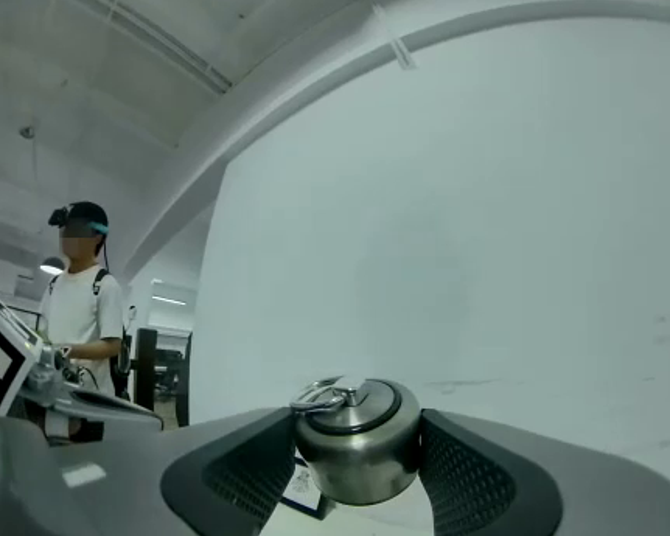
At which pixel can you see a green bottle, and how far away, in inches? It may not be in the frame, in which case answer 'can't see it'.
can't see it
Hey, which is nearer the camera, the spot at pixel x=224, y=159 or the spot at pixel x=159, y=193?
It looks like the spot at pixel x=224, y=159 is nearer.
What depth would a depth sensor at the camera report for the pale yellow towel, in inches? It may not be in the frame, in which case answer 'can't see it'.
can't see it
